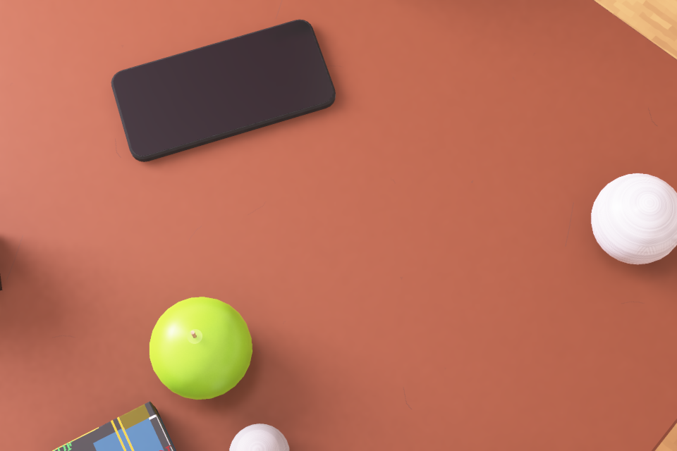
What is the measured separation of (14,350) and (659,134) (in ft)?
1.613

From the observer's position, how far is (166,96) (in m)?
0.821

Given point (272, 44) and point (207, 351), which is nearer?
point (207, 351)

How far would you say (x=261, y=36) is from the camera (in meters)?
0.838

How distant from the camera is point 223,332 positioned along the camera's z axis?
0.707 meters

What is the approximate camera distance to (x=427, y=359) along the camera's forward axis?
29.88 inches

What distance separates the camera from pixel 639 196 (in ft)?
2.400

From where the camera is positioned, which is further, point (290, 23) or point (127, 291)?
point (290, 23)

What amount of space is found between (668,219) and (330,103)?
258mm

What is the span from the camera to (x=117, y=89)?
2.703 ft

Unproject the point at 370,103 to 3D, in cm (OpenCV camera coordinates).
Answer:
(2.4, -9.2, 82.6)

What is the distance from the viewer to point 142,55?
2.765 ft

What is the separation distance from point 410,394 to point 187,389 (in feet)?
0.500

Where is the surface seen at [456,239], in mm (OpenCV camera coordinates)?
(85, 10, 789)

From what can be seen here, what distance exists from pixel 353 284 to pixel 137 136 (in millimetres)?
195

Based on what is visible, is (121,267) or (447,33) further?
(447,33)

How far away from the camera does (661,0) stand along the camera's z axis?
1.870m
